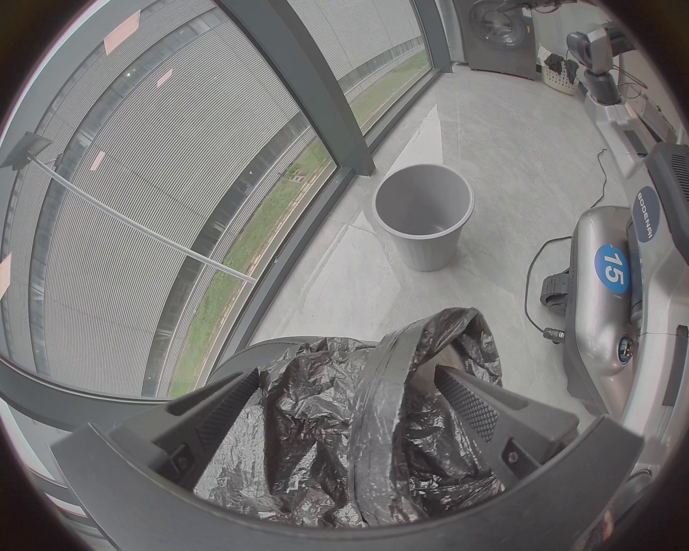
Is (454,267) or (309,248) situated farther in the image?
(309,248)

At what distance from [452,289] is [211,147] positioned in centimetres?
79.5

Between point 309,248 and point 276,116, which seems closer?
point 276,116

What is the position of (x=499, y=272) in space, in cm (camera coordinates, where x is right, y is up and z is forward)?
(44.9, 1.1, 44.7)

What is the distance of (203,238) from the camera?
47.7cm

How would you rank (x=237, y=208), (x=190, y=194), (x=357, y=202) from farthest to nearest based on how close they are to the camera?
1. (x=357, y=202)
2. (x=237, y=208)
3. (x=190, y=194)

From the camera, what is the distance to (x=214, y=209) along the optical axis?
470mm

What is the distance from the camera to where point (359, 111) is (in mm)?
721

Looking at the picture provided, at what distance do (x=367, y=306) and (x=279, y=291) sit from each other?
0.37m

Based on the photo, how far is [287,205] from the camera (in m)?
0.67

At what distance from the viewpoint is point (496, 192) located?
52.5cm

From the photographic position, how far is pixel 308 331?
61.4 centimetres

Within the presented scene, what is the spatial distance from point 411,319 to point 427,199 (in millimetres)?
342

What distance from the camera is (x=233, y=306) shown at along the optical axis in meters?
0.65

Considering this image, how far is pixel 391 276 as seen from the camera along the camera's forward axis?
1.883 ft

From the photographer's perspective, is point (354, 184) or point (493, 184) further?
point (354, 184)

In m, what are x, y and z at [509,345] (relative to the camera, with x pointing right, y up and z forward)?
(0.432, -0.182, 0.375)

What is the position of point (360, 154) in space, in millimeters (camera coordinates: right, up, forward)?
(61, 484, 657)

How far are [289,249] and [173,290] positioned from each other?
0.44 m

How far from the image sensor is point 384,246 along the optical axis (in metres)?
0.62

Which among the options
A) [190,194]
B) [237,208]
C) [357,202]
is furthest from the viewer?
[357,202]

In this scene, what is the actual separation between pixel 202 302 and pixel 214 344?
20.3cm

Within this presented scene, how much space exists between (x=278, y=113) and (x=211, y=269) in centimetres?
56.8
